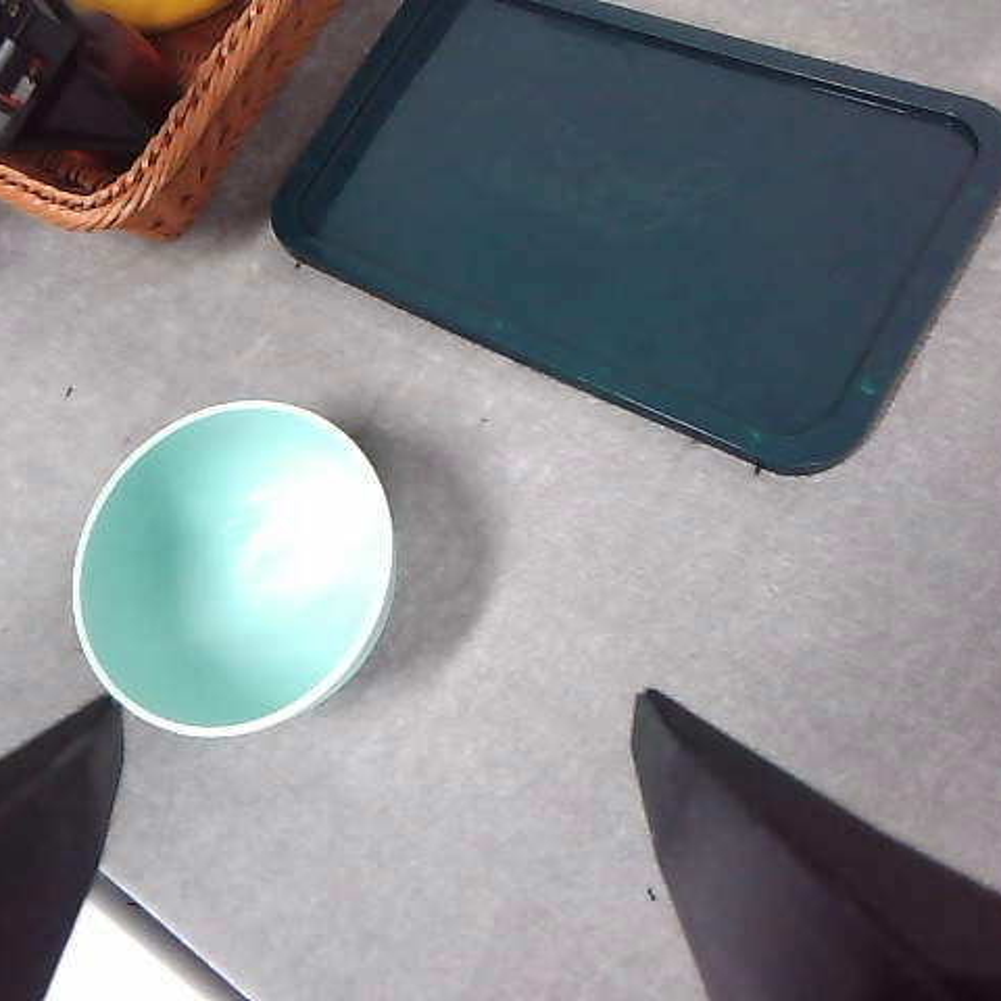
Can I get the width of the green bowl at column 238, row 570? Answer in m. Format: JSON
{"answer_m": 0.126}
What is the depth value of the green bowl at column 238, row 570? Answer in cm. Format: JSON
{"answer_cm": 38.7}
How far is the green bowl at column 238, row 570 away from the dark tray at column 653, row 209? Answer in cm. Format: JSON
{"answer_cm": 22.3}
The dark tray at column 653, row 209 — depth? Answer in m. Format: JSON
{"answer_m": 0.380}
